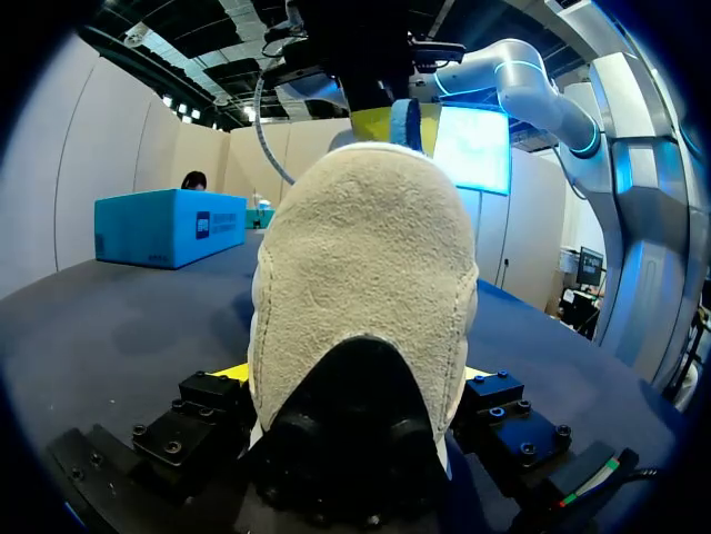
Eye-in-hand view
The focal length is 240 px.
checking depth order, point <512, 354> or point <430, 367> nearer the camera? Point <430, 367>.
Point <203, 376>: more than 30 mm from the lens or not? Yes.
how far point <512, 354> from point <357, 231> 218 mm.
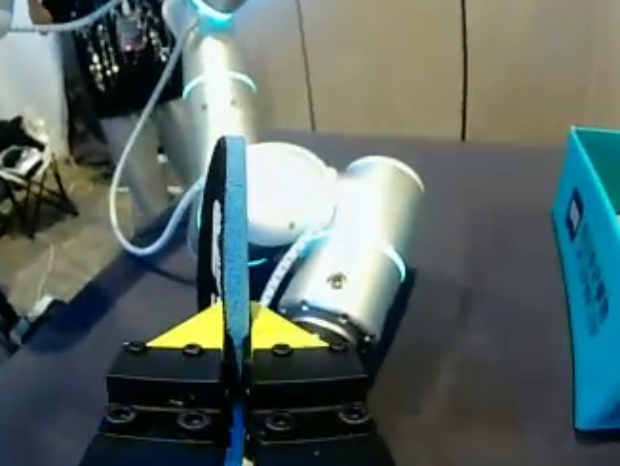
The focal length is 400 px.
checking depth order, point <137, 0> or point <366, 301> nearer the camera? Point <366, 301>.
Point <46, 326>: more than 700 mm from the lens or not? No.
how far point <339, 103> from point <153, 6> 1083 mm.
